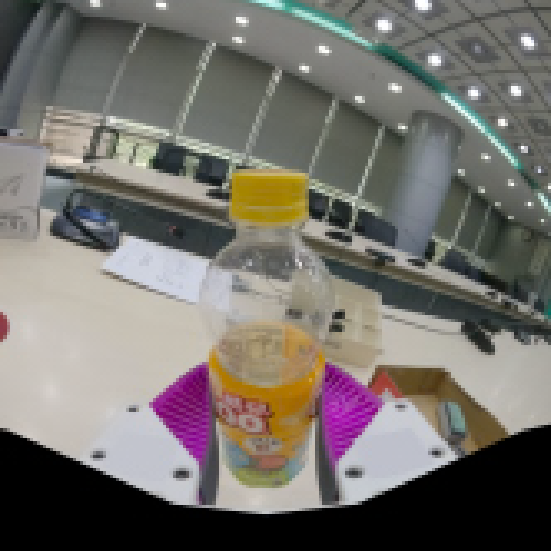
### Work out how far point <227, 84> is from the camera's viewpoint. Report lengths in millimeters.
About 4415 millimeters.

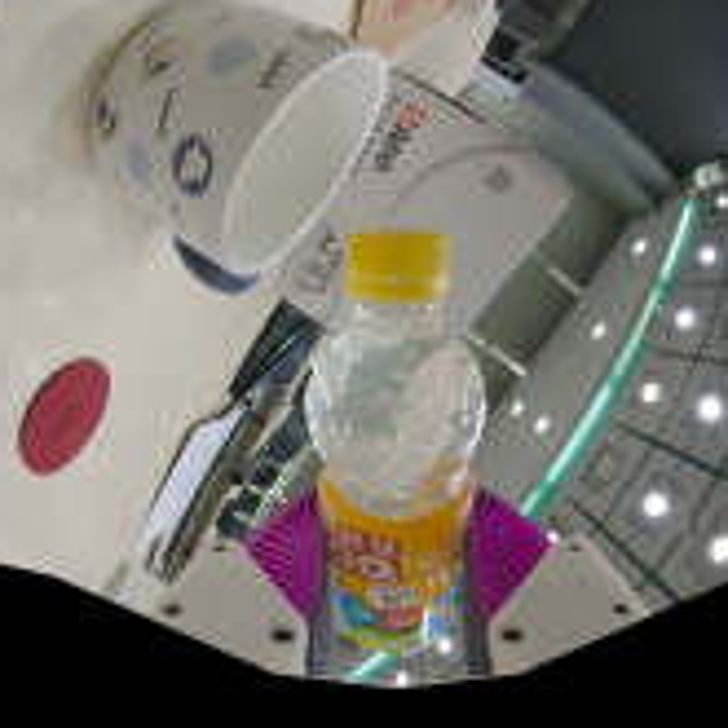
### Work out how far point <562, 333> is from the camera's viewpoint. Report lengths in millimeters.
About 4778 millimeters.

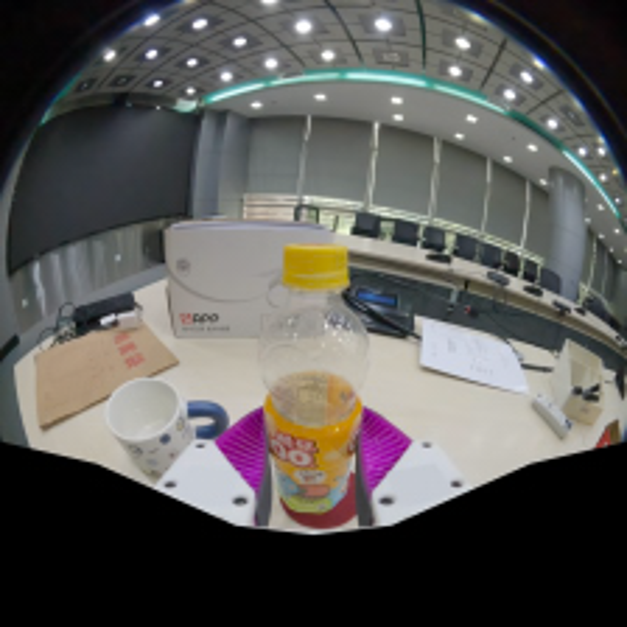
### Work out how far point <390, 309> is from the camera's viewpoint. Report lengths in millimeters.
About 589 millimeters.

